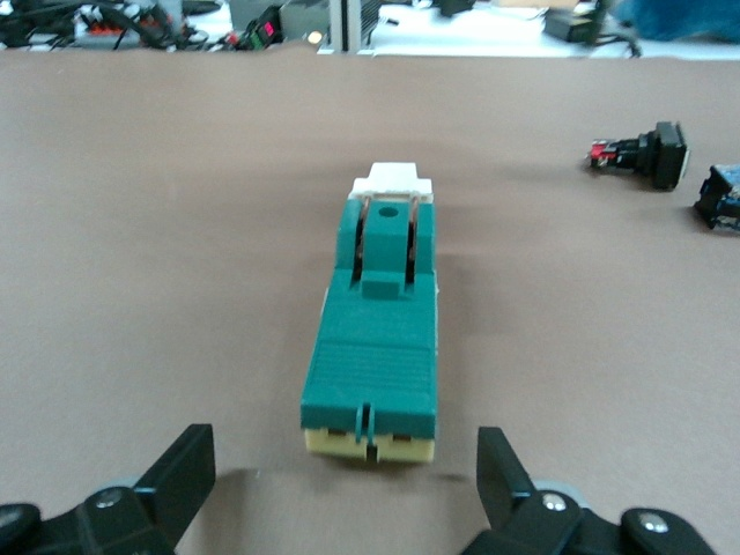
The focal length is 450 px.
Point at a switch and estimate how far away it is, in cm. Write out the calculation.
Pixel: (376, 335)
Endpoints: (322, 308), (437, 314)
Apparent size = sqrt((437 - 322)^2 + (314 - 308)^2) = 115 px
Physical size: about 4.3 cm
Depth = focal length * physical size / apparent size = 450 * 4.3 / 115 = 16.8 cm
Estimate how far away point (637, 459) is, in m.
0.15
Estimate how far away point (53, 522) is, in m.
0.10
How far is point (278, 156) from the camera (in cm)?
35.8
